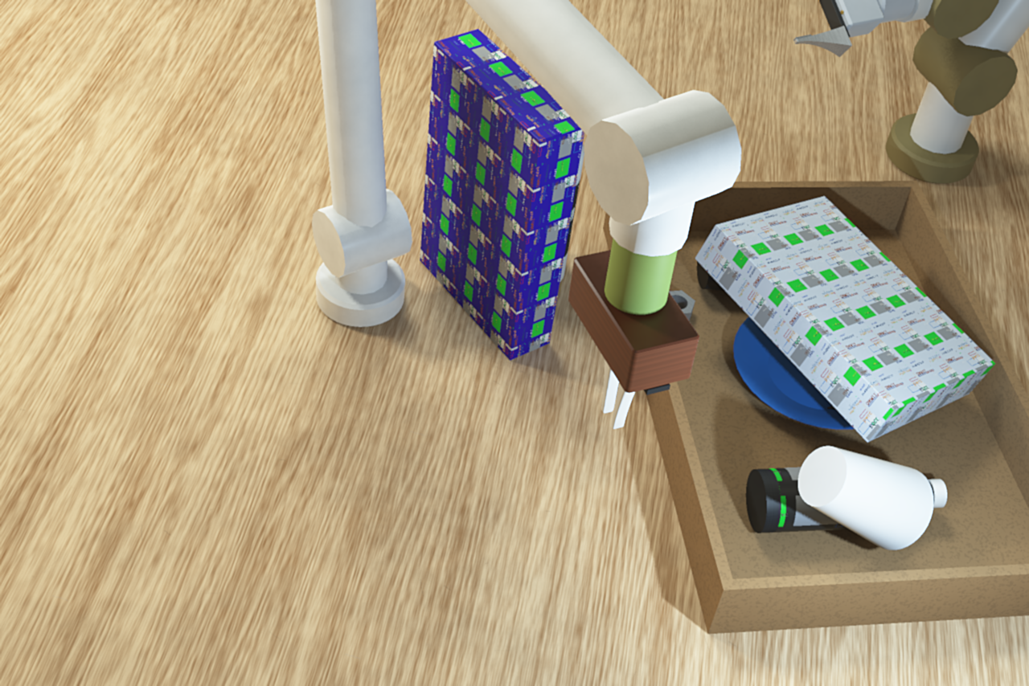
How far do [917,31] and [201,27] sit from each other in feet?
3.597

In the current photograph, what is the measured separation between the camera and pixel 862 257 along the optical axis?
1.580 metres

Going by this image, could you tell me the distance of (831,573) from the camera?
1403mm

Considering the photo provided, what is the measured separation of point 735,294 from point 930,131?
52.5cm

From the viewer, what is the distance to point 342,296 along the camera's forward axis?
1.571m

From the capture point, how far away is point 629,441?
4.939 ft

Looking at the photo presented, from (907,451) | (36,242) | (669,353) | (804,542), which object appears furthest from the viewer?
(36,242)

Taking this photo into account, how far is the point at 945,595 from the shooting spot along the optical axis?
134.6 cm

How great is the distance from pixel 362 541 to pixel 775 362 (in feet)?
1.763

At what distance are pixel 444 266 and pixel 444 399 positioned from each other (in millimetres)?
185

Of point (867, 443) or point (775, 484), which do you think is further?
point (867, 443)

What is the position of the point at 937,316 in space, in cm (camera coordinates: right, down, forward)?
(47.6, -3.0, 155.2)

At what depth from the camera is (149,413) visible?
146.7cm

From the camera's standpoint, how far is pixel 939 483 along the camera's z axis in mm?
1438

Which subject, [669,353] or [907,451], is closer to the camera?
[669,353]

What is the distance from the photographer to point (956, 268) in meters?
1.648

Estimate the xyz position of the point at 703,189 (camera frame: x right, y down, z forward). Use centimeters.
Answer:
(13.7, -11.1, 100.1)
